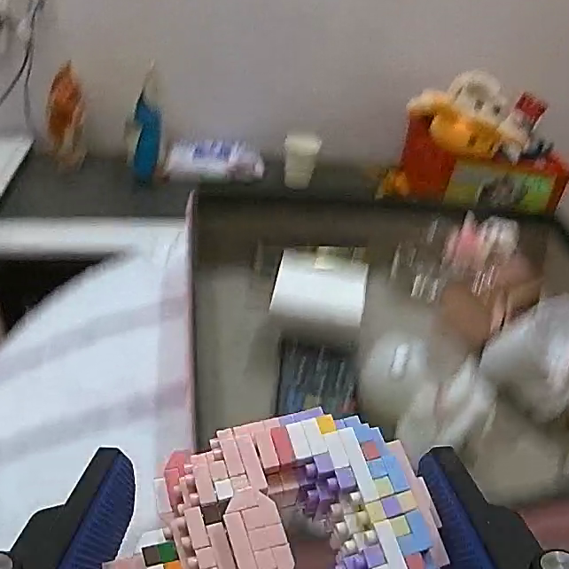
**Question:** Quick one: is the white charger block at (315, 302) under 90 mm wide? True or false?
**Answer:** true

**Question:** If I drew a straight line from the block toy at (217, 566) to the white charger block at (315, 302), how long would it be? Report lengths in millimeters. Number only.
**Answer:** 214

